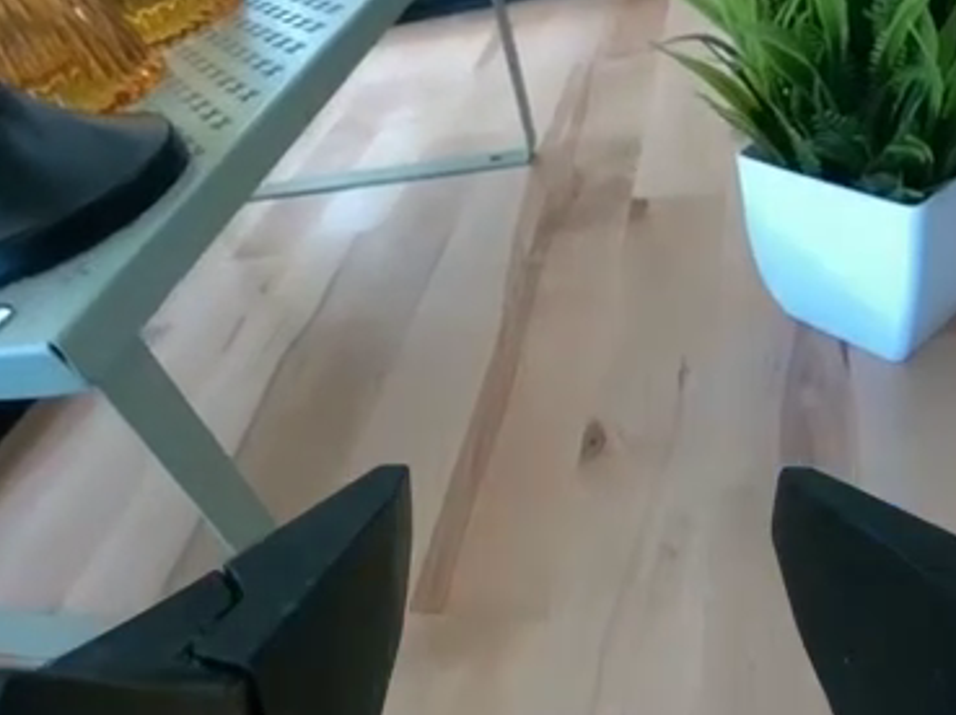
Query: Would you need to slide right to line up with the black stemmed holder located at x=50, y=174? (yes/no)
Result: No
Query: What's the horizontal offset of the white pot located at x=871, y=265 from the tool tip in this view?
Result: 0.096 metres right
Query: I want to know how far the white pot is from the camera.
Result: 0.254 metres
Query: Would the black stemmed holder located at x=50, y=174 remain out ahead of the end effector after it moves 0.19 metres forward? (yes/no)
Result: No
Query: Looking at the wrist feed, should the fingers be moved up or down to point at the black stemmed holder located at x=50, y=174?
Result: Up
